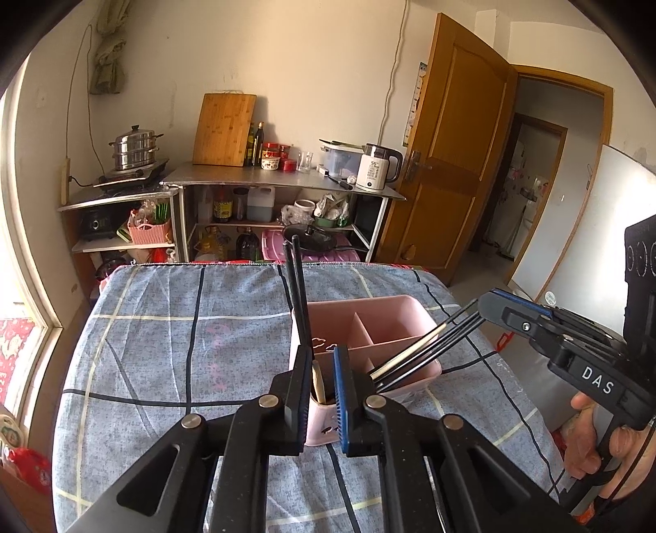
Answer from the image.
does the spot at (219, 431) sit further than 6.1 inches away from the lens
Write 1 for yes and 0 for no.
0
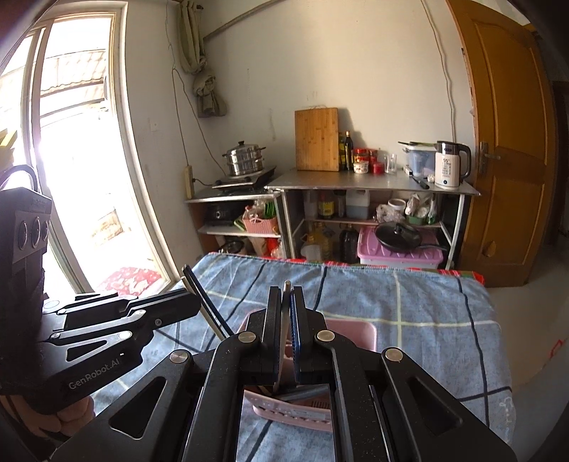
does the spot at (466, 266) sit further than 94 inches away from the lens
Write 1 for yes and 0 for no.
0
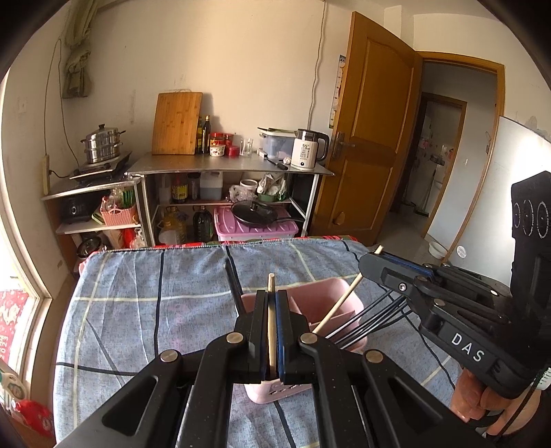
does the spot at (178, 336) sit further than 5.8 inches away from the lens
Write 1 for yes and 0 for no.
1
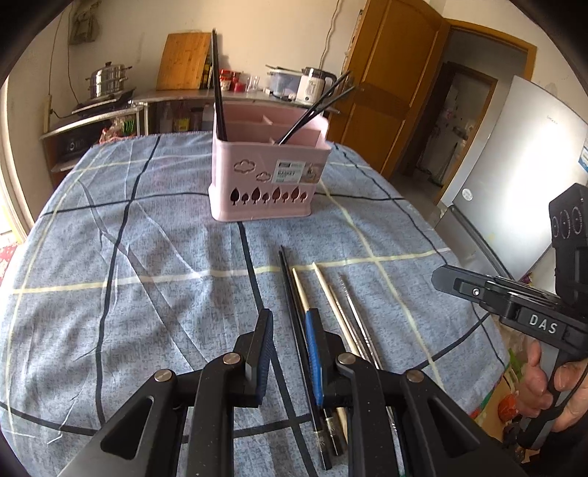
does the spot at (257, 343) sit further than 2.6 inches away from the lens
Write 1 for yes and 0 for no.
1
